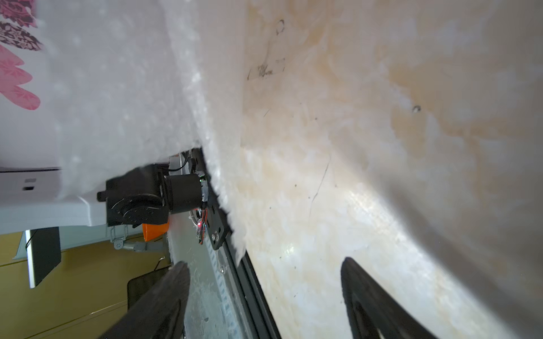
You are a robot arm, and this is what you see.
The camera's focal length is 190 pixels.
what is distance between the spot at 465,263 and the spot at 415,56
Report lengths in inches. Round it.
4

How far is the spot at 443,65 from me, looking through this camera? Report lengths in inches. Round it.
4

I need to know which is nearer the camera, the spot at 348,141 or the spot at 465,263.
spot at 465,263

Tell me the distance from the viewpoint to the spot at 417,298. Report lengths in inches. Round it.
4

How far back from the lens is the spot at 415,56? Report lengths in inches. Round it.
4

